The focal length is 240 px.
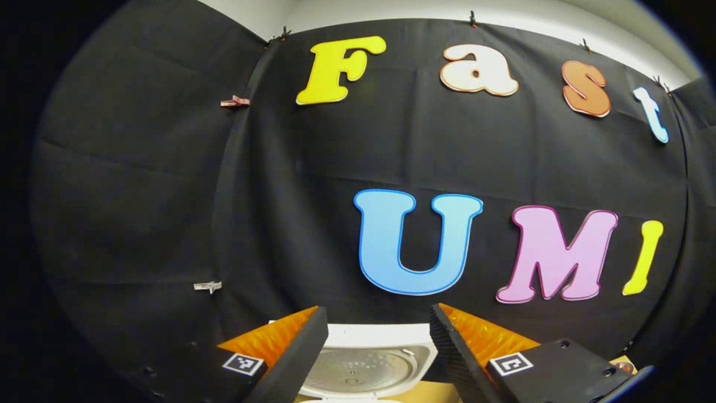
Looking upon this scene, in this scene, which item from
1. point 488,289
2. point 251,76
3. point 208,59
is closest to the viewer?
point 488,289

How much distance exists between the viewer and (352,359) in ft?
0.819

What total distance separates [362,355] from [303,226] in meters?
0.445

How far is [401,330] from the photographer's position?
254 mm

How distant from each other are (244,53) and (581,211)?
1265 mm

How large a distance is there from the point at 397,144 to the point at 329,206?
255mm

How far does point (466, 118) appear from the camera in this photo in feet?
1.722

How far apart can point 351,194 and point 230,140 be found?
48.5 cm

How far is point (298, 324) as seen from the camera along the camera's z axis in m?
0.119

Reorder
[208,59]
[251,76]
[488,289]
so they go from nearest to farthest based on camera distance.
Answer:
[488,289]
[208,59]
[251,76]

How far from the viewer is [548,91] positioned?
0.446m

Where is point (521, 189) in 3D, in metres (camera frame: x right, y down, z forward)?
(0.390, -0.032, 0.470)

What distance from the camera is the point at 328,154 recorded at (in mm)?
634

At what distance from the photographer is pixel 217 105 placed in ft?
2.123

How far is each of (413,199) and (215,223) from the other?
629mm

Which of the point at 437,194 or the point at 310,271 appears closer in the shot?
the point at 437,194

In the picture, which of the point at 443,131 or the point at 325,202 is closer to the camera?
the point at 443,131

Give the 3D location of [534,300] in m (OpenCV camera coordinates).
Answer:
(0.443, 0.293, 0.428)

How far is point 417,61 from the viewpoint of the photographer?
1.914 feet

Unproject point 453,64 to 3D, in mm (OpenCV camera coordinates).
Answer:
(267, -452, 535)

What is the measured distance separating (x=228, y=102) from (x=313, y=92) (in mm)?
317

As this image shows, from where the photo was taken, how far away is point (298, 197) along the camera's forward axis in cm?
65.4

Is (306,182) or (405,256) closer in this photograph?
(405,256)
